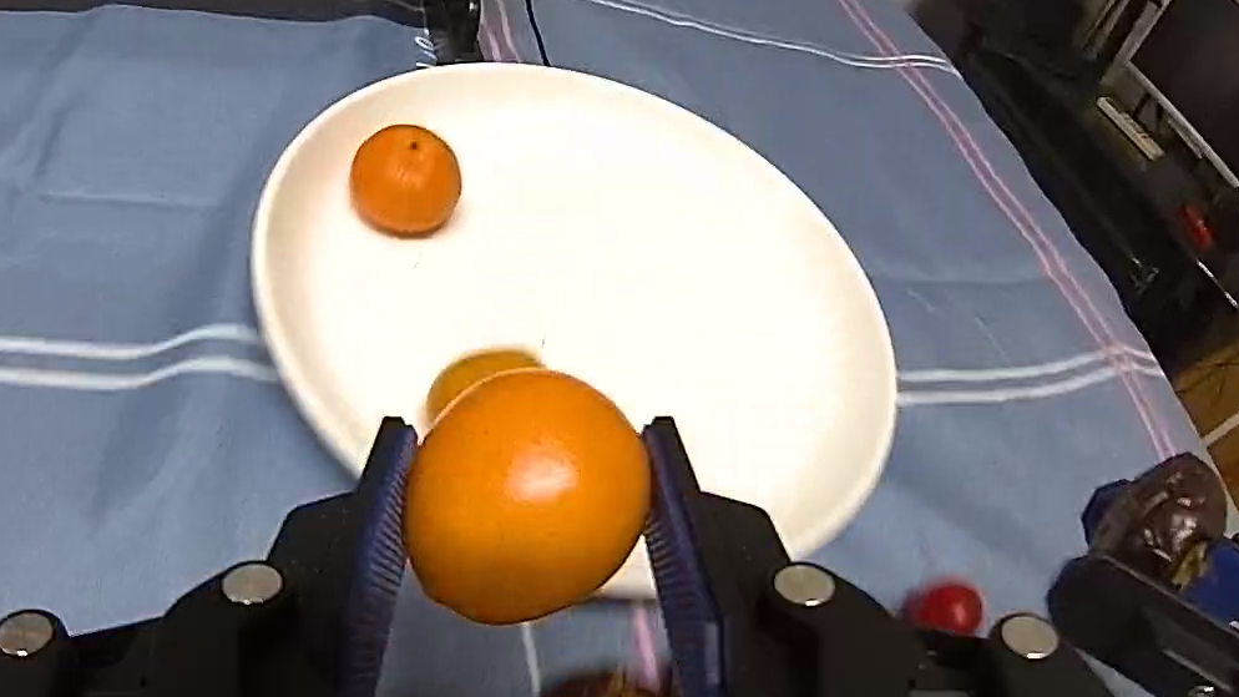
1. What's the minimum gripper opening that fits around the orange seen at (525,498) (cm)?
About 3.4 cm.
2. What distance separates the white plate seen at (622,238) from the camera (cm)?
Approximately 34.3 cm.
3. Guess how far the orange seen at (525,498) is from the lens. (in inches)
3.8 in.
